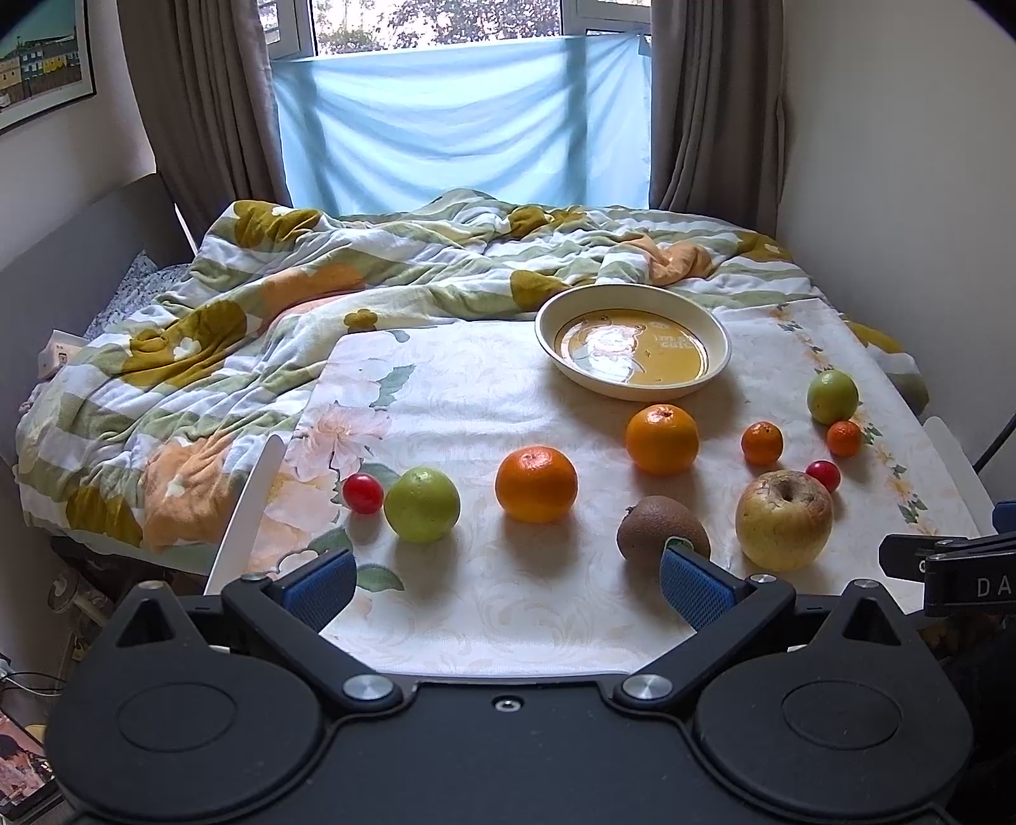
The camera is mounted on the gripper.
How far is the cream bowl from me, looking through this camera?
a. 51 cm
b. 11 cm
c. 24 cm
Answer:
a
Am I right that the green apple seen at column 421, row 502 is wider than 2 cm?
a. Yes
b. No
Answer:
a
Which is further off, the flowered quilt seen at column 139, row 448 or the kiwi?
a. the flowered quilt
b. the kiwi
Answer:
a
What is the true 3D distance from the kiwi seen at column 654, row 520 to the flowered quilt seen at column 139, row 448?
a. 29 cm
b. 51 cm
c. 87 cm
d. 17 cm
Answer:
c
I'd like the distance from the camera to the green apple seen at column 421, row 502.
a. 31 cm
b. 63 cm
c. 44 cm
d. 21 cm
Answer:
a
